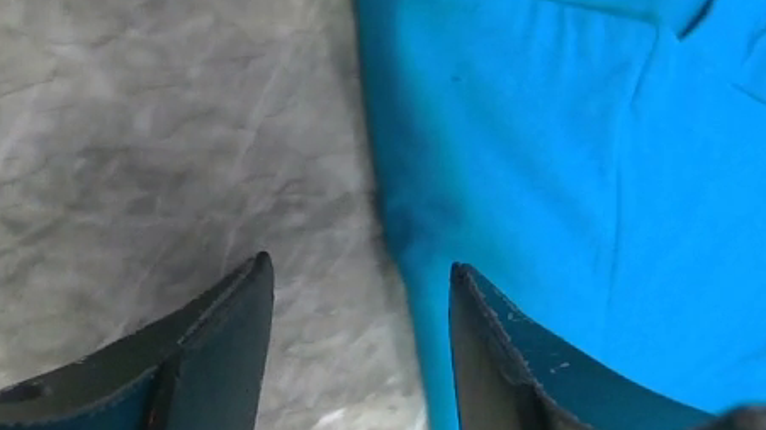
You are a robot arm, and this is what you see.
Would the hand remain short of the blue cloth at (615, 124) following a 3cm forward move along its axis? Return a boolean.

true

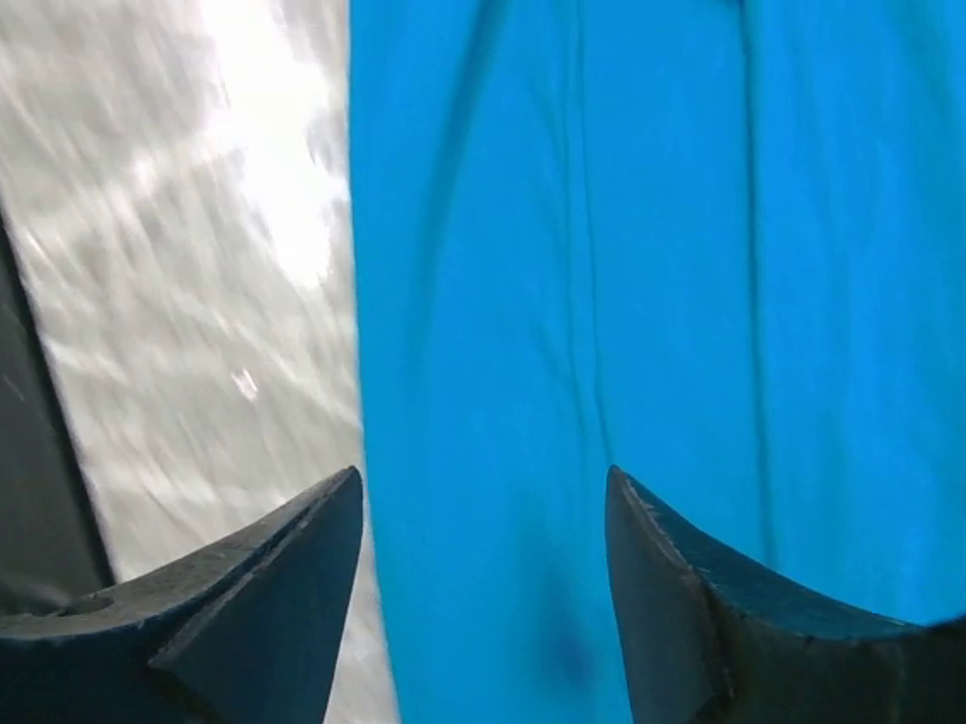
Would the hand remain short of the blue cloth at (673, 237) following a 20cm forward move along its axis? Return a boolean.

false

